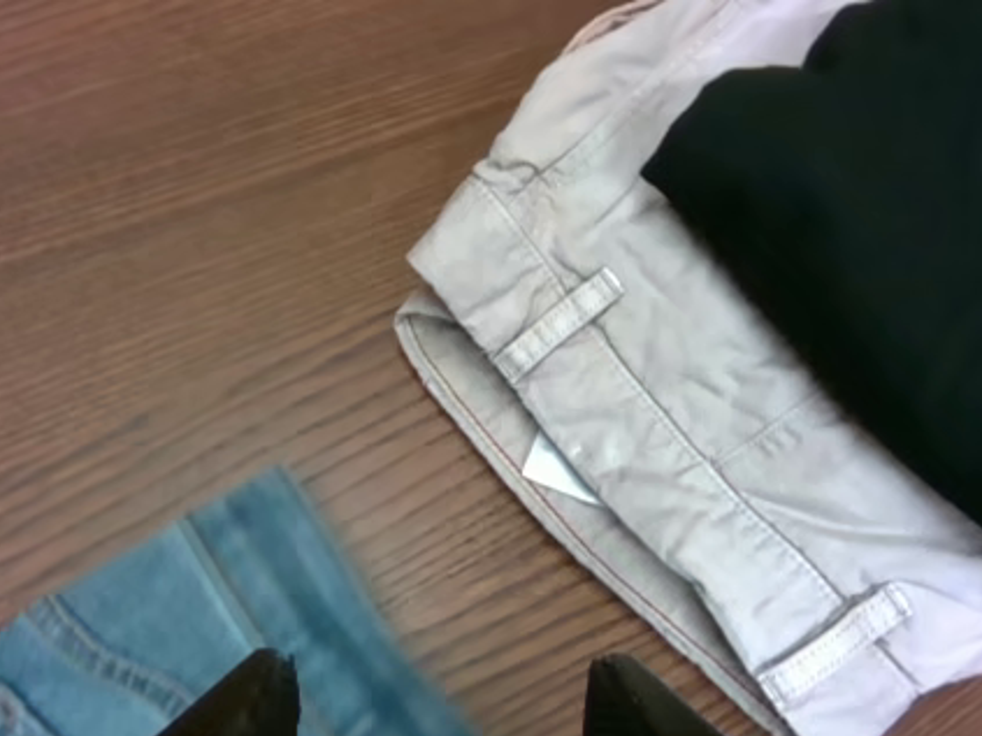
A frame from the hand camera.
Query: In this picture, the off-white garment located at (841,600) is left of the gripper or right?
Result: right
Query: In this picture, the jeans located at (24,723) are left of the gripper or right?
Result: left
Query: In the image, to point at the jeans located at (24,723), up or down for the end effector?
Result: down
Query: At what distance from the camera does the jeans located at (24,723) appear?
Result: roughly 25.7 cm
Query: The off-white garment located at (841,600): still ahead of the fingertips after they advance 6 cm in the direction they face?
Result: yes
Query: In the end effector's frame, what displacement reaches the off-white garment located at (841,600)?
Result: 12.9 cm to the right, then 8.3 cm down, then 12.3 cm forward
